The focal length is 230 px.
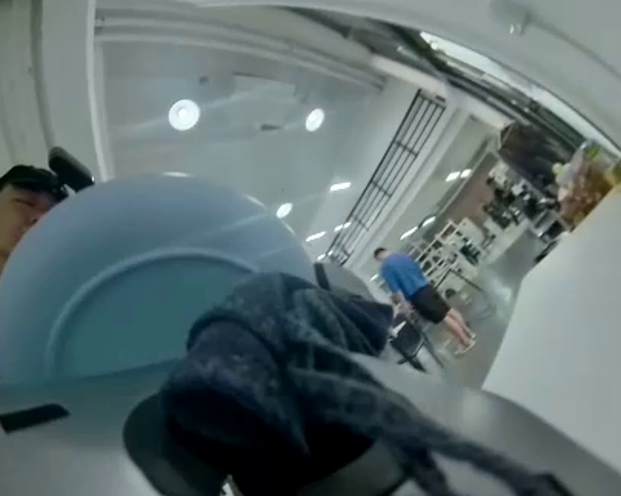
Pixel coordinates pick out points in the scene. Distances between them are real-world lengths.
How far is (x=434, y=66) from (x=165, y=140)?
4620mm

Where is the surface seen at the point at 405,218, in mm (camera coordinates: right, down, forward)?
(2528, -747, 5957)

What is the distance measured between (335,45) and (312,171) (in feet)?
10.539

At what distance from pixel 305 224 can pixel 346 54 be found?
15.858 feet

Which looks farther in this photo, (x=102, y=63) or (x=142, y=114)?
(x=142, y=114)

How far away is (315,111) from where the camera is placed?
479.5 cm

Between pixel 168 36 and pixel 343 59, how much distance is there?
342.9 centimetres

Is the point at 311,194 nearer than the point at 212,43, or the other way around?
the point at 212,43

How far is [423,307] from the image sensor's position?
260.4 cm

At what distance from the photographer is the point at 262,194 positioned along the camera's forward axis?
5828 mm

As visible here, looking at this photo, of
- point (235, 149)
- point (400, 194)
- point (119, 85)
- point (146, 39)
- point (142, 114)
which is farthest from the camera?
point (400, 194)

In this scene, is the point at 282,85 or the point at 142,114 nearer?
the point at 142,114

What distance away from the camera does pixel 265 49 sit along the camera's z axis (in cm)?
298.2

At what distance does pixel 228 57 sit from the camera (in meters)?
3.116

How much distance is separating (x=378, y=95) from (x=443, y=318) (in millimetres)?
5224

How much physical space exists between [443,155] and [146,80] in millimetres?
5929

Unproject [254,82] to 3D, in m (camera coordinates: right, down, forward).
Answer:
(-1.030, -3.203, 3.698)

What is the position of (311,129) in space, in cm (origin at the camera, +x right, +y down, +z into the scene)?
(6.1, -287.0, 517.0)

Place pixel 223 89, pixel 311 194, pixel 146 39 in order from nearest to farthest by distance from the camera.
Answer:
pixel 146 39 < pixel 223 89 < pixel 311 194

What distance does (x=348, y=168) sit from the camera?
20.851 ft

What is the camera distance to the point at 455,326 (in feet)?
7.567

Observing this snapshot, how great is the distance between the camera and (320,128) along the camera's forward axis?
5.324 m

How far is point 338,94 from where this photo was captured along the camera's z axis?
4784 millimetres
